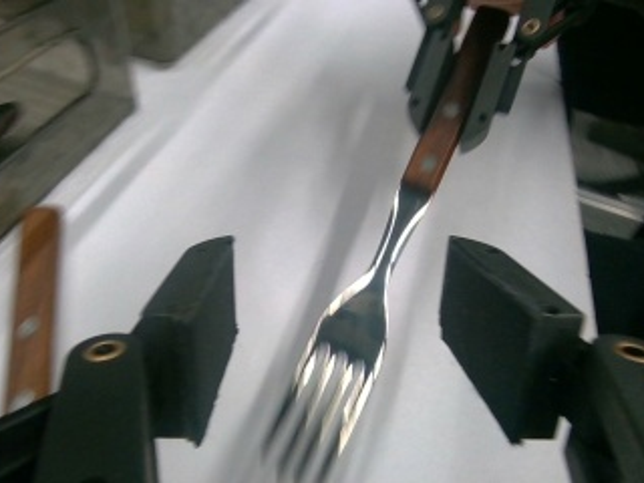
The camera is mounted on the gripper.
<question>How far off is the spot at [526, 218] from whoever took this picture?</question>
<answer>24.8 cm, roughly.</answer>
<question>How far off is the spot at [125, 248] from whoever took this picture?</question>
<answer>19.3 cm, roughly.</answer>
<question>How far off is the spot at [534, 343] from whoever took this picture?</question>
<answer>7.1 cm, roughly.</answer>
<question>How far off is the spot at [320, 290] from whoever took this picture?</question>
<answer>19.7 cm, roughly.</answer>
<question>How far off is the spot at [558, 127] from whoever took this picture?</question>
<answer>30.9 cm, roughly.</answer>
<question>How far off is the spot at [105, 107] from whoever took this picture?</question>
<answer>22.4 cm, roughly.</answer>
